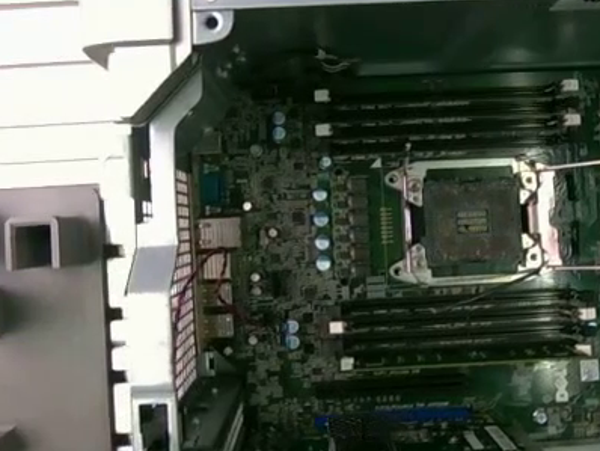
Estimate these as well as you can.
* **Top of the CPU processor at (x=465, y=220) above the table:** 0.018 m
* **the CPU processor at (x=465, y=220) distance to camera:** 0.363 m
